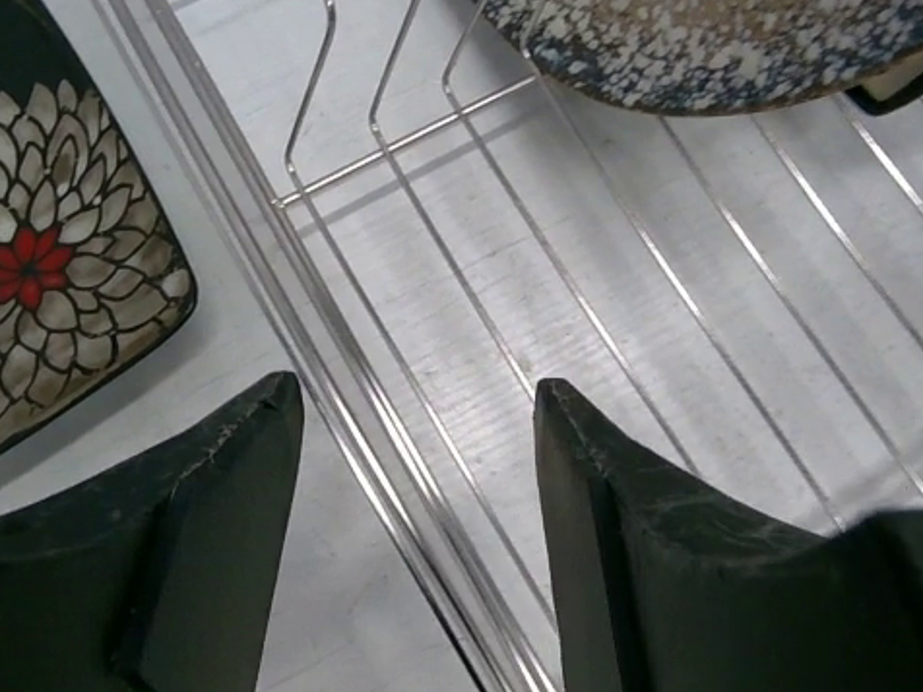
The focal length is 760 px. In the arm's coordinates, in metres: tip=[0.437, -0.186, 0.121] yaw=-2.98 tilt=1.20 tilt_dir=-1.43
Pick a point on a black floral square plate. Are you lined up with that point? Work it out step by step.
Black floral square plate: pixel (12, 262)
Where the gripper would land if lowered vertically: (412, 459)
Offset right in the image: about -0.138 m
Offset up in the image: about 0.063 m
Image right, in the arm's axes = (cos(yaw), sin(yaw)) = (cos(-2.98), sin(-2.98)) = (-0.987, -0.161)
Image up, in the arm's axes = (-sin(yaw), cos(yaw)) = (0.161, -0.987)
Move = offset right * image right + offset up * image up = -0.138 * (-0.987, -0.161) + 0.063 * (0.161, -0.987) = (0.146, -0.040) m
Target = tip + move = (0.437, -0.186) + (0.146, -0.040) = (0.583, -0.226) m
Distance to move = sqrt(0.146^2 + (-0.040)^2) = 0.151 m
Lined up (within 0.02 m)? 0.151 >= 0.02, so no
